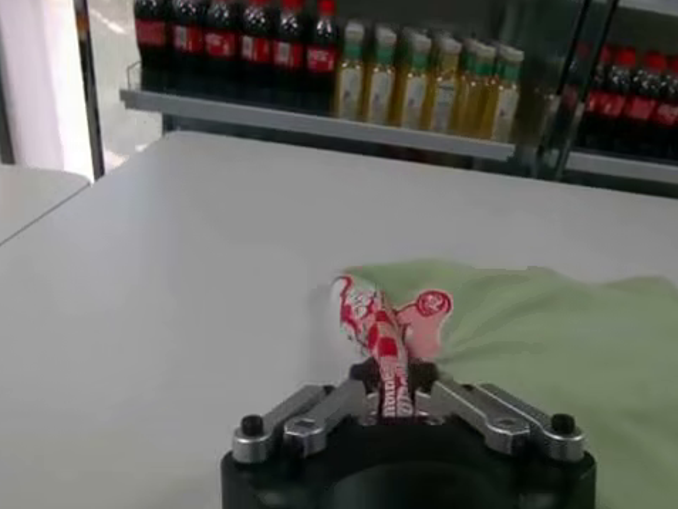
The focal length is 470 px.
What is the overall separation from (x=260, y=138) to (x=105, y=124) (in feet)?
2.24

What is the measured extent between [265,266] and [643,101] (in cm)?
113.2

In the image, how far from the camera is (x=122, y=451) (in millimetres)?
195

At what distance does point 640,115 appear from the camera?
108.5cm

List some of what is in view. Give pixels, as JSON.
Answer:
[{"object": "shirt", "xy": [590, 363]}]

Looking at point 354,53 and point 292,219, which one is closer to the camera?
point 292,219

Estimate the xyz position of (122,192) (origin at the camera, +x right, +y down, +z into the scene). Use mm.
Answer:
(-182, -52, 404)

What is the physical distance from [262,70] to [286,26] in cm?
10.5

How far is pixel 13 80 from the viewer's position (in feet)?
5.49

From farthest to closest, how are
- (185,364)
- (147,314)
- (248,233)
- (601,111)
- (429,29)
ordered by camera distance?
(429,29) → (601,111) → (248,233) → (147,314) → (185,364)

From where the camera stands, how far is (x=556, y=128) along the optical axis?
0.99 metres

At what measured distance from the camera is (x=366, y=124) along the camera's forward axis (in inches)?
42.05

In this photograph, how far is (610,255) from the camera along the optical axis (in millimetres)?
419

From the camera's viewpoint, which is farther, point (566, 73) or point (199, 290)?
point (566, 73)

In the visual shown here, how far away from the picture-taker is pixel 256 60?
102.6 centimetres

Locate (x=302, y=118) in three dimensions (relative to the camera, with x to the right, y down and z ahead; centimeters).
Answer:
(-8.1, -30.1, 105.4)

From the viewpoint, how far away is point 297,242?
371 millimetres

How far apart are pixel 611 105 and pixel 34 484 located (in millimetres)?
1255
